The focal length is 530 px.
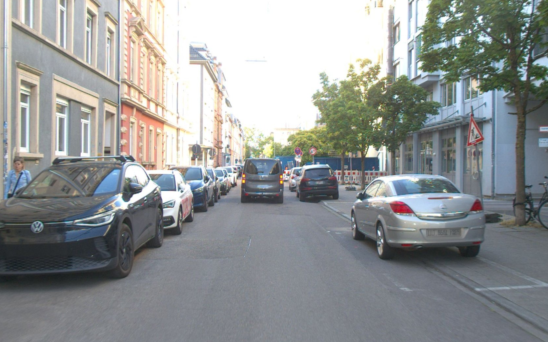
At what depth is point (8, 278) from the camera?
7.25 meters

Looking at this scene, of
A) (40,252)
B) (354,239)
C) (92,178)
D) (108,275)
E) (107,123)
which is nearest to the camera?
(40,252)

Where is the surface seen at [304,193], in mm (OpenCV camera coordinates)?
(1449, 1010, 25069)

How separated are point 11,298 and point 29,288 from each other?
45cm

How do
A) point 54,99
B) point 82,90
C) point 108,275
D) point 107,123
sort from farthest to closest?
point 107,123 > point 82,90 > point 54,99 > point 108,275

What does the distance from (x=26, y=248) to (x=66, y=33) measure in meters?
12.8

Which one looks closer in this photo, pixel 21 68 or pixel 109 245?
pixel 109 245

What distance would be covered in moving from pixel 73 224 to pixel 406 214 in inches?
200

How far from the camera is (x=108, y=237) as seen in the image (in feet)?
23.3

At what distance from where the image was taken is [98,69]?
2045 cm

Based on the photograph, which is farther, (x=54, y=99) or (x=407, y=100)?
(x=407, y=100)

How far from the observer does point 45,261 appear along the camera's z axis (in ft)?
22.0

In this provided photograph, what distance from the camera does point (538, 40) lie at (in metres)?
13.0

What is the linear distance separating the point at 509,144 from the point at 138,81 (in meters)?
17.7

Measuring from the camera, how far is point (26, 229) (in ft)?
21.8

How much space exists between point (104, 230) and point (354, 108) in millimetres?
32265

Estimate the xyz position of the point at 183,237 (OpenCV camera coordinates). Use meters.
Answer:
(-2.05, 1.42, 12.00)

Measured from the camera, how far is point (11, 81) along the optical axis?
12996 mm

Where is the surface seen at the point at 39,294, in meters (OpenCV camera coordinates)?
(-2.91, 1.46, 6.60)

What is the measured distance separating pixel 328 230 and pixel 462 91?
16868 mm

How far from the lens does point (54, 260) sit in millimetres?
6692

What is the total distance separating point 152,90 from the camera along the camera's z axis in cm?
3149

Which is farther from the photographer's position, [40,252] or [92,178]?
[92,178]
